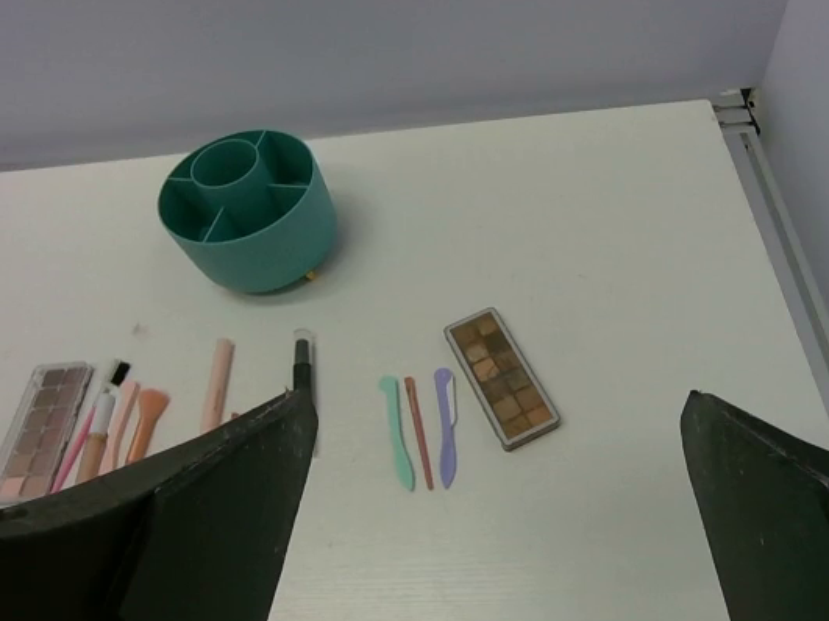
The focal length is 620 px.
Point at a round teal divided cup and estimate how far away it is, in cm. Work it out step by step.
Position in the image: (247, 209)
Opposite edges: (214, 143), (286, 286)
Size in the image = √((286 − 214)² + (286 − 143)²) = 160 px
True size ≈ 14.6 cm
Distance from the camera = focal length × true size ÷ size in the image = 620 × 14.6 ÷ 160 = 56.6 cm
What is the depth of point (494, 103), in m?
0.751
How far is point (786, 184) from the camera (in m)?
0.683
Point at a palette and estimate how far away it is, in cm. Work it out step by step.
Position in the image: (511, 397)
Opposite edges: (475, 391), (526, 364)
Size in the image = √((526 − 475)² + (391 − 364)²) = 58 px
True size ≈ 5.0 cm
Distance from the camera = focal length × true size ÷ size in the image = 620 × 5.0 ÷ 58 = 53.4 cm
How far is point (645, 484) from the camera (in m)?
0.475
